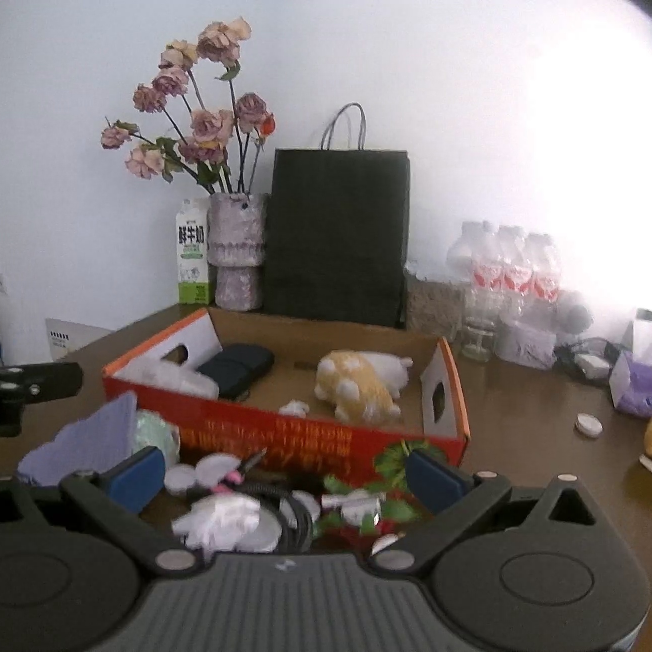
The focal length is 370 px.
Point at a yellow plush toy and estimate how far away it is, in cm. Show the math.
Location: (348, 381)
Edges: (335, 404), (378, 376)
Span in pixels = √((378 − 335)² + (404 − 376)²) = 51 px
Actual span ≈ 5.3 cm
Depth = focal length × actual span ÷ span in pixels = 370 × 5.3 ÷ 51 = 38.5 cm
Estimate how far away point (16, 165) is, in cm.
101.4
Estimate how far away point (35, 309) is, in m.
1.235
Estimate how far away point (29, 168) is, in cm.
99.1
